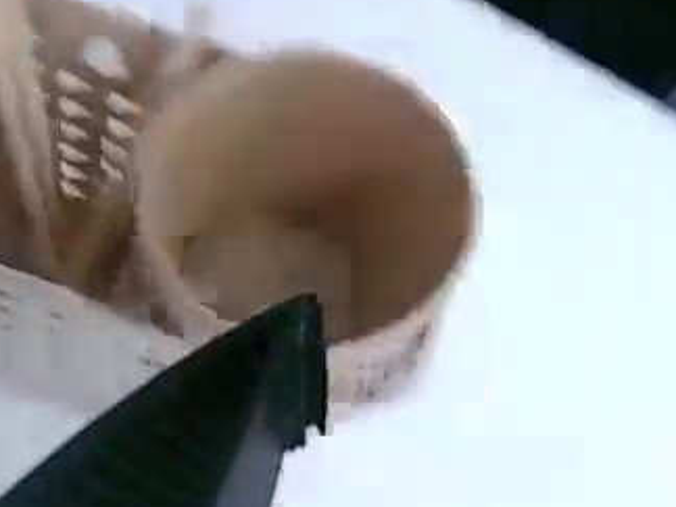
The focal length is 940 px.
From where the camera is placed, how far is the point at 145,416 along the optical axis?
0.107m

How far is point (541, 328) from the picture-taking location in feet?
1.322

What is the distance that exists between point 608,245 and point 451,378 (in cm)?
10.1

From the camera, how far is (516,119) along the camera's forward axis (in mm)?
434

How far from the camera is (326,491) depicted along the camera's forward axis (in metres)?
0.360

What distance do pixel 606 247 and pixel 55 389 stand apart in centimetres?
24.2

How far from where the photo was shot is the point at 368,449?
369mm

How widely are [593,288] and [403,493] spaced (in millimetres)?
125

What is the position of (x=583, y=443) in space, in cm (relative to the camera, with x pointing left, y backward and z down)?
(-10.0, -39.0, 7.7)

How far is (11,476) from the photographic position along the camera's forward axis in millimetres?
336

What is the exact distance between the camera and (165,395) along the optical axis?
11.0 centimetres

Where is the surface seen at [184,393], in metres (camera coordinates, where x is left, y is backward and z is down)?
(0.018, -0.111, 0.016)

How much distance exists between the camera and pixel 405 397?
1.245 feet

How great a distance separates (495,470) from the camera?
1.241 feet

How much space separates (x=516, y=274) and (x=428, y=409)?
0.073m

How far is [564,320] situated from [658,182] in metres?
0.090

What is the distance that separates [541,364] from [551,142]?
4.15 inches

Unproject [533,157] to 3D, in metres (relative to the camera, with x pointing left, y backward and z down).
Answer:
(-0.090, -0.430, -0.044)
